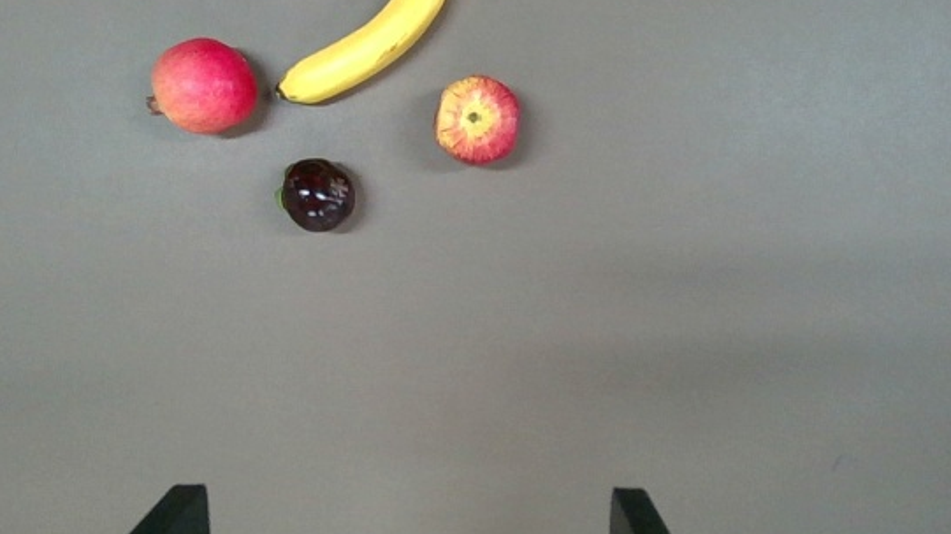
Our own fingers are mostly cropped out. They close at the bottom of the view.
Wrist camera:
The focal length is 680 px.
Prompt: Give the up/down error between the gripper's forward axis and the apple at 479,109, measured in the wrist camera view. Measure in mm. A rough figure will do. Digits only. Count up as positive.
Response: 150

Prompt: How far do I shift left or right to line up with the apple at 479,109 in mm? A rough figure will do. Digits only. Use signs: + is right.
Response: 30

